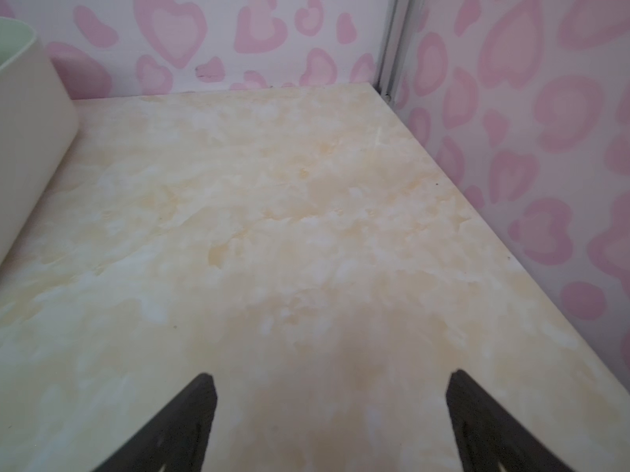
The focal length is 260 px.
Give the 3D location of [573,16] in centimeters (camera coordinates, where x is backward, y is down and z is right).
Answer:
(-21.6, -17.5, 22.2)

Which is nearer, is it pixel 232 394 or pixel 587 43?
pixel 232 394

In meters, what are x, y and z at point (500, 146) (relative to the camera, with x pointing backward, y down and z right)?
(-0.291, -0.095, 0.211)

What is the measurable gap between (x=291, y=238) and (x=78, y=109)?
0.29m

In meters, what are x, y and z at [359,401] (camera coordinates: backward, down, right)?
(-0.156, 0.092, 0.027)

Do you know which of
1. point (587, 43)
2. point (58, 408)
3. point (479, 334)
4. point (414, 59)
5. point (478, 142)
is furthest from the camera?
point (414, 59)

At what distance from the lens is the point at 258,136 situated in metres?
0.31

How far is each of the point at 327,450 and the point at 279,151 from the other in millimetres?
252

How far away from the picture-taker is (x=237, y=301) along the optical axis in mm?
189

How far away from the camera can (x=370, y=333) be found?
181 mm

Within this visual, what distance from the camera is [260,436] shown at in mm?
144

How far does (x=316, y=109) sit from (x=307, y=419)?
0.33 metres

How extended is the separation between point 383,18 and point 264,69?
18.3 centimetres

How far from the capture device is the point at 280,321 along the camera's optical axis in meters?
0.18

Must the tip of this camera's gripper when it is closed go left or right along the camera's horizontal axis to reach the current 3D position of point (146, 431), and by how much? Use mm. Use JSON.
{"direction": "left", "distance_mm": 49}

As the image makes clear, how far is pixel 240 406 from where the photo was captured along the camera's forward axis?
0.498 feet

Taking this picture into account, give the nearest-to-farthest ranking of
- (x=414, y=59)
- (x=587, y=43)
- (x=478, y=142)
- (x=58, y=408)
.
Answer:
1. (x=58, y=408)
2. (x=587, y=43)
3. (x=478, y=142)
4. (x=414, y=59)

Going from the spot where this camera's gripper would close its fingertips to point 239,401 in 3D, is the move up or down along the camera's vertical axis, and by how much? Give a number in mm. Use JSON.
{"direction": "down", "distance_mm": 37}

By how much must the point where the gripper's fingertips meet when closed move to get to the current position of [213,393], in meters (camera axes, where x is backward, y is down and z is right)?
(-0.002, 0.002, -0.042)

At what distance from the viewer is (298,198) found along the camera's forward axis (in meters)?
0.25

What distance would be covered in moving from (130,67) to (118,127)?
0.09m

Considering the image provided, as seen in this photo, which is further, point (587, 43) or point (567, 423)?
point (587, 43)

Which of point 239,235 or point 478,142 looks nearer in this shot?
point 239,235

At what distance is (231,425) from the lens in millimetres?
146

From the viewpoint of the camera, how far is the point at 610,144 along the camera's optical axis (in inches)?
8.12

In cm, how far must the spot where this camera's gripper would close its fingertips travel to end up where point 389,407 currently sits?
8.5

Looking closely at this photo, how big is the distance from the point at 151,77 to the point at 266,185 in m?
0.23
